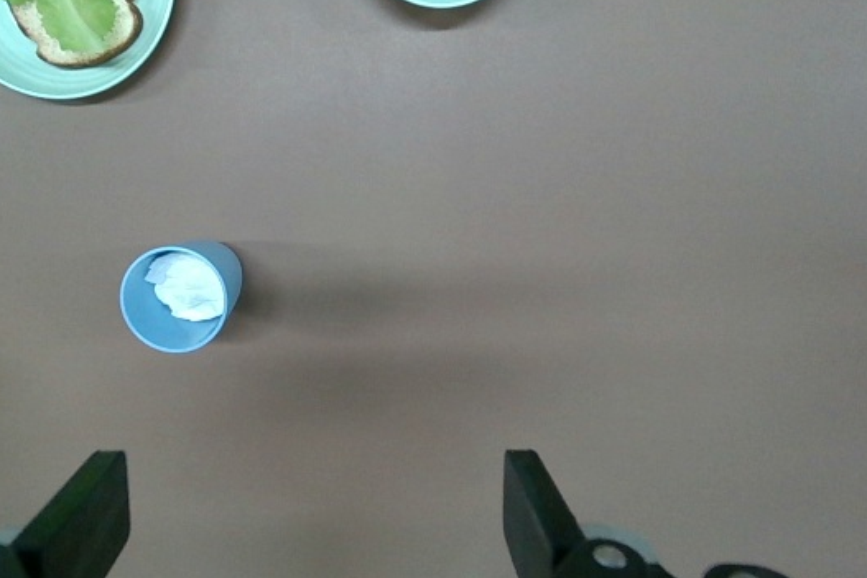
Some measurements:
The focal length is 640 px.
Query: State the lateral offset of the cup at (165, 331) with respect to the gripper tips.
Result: left 141 millimeters
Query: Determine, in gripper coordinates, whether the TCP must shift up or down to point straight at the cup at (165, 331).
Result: down
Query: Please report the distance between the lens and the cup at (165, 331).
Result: 497 millimeters
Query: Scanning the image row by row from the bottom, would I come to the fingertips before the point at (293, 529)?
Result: no
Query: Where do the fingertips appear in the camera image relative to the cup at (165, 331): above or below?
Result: below
